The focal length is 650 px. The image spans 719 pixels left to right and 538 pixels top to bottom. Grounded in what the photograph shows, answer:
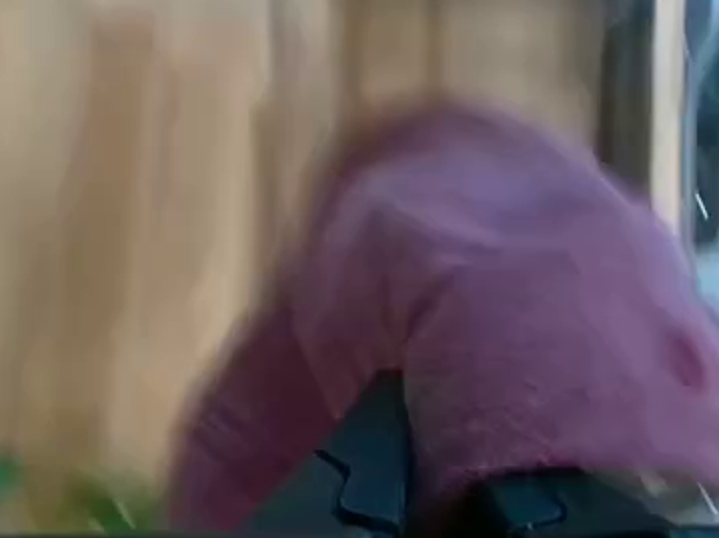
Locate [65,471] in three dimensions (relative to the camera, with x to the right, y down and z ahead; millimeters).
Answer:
(-148, 102, 322)

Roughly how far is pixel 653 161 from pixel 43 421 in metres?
0.34

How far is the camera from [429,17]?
0.35m

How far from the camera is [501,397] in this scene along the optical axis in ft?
0.26

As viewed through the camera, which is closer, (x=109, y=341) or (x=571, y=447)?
(x=571, y=447)

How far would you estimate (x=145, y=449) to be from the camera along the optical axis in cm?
32.4

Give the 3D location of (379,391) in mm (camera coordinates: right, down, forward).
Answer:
(3, 18, 93)

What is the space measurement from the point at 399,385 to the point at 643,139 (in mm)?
285

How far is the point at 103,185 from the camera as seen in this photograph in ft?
1.11

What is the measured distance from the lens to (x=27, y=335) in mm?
329

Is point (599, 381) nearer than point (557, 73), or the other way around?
point (599, 381)

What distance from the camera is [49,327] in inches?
12.99

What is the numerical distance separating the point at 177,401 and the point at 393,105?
19.1 centimetres

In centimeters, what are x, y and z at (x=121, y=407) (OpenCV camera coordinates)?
(-12.1, 7.0, 32.6)

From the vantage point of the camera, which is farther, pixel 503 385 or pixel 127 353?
pixel 127 353

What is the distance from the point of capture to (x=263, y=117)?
1.131 ft

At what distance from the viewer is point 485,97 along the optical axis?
34.8 centimetres

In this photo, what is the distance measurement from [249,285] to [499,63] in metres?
0.18

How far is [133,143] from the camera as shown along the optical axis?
342 mm

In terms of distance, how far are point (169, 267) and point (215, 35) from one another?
5.01 inches

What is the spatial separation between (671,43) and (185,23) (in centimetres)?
25.6
